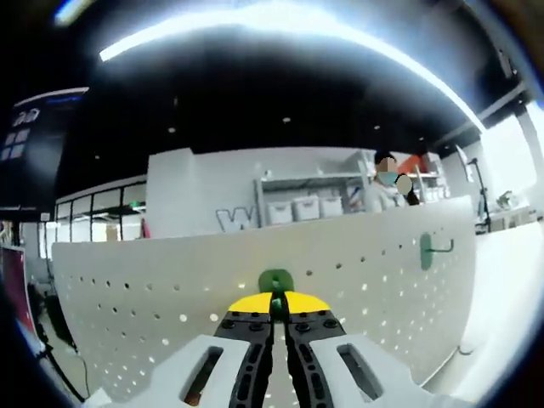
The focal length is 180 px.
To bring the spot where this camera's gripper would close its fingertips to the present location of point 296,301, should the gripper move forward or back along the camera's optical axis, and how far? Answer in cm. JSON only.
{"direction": "back", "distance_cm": 3.4}

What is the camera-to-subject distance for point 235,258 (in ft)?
0.408

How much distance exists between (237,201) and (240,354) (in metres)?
2.621

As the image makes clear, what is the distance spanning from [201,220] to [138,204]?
5.117 ft

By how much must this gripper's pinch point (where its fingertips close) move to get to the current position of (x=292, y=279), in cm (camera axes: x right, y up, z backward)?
(1.5, -0.3, -0.4)

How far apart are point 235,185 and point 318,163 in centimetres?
140.2

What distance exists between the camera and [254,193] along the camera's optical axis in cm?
267.2

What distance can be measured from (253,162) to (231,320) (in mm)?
2827

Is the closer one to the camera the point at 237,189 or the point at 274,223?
the point at 274,223

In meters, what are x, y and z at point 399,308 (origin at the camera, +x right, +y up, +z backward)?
(0.132, -0.108, -0.137)

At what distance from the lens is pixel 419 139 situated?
9.282ft

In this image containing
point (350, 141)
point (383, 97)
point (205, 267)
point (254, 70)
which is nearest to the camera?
point (205, 267)

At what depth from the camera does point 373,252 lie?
143 mm

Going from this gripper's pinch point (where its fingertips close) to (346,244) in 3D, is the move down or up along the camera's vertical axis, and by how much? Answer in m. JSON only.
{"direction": "up", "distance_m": 0.021}

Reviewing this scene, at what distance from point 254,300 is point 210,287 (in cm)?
4.2

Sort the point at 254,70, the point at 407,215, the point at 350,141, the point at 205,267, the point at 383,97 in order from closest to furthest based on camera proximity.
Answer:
the point at 205,267 → the point at 407,215 → the point at 254,70 → the point at 383,97 → the point at 350,141

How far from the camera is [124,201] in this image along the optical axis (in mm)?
2663

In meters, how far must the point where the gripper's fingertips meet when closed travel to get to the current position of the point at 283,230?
0.036

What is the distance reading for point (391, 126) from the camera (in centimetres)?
252.7

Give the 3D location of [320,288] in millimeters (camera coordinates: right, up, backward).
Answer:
(36, -63, -130)

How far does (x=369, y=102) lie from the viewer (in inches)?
81.32

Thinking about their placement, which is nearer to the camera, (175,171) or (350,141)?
(175,171)

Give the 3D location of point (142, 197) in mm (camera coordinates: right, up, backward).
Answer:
(-2502, 197, -2727)

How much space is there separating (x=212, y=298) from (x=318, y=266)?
0.084m

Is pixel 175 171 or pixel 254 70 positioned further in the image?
pixel 175 171

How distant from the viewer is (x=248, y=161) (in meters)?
2.766

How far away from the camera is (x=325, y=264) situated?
134 millimetres
